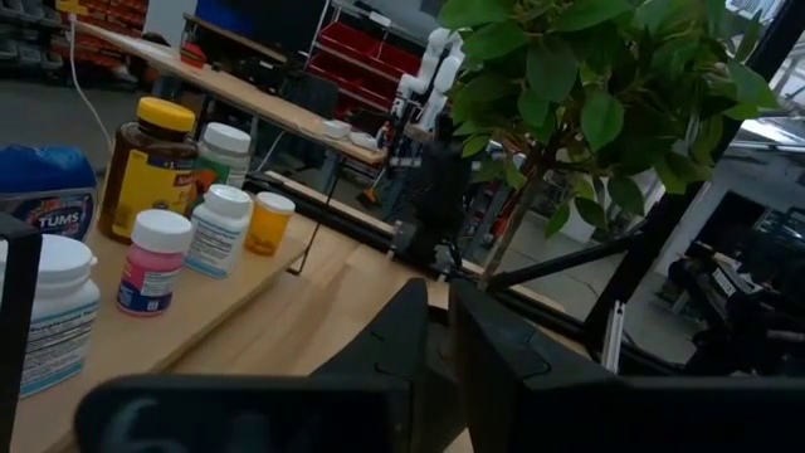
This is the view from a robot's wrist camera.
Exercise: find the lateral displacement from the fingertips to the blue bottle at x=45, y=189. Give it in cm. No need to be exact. left by 27 cm
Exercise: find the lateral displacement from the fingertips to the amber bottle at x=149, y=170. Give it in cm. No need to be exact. left by 25 cm
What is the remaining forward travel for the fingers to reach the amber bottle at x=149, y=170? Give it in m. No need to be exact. 0.27 m
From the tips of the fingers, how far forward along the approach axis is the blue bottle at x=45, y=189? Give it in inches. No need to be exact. 7 in
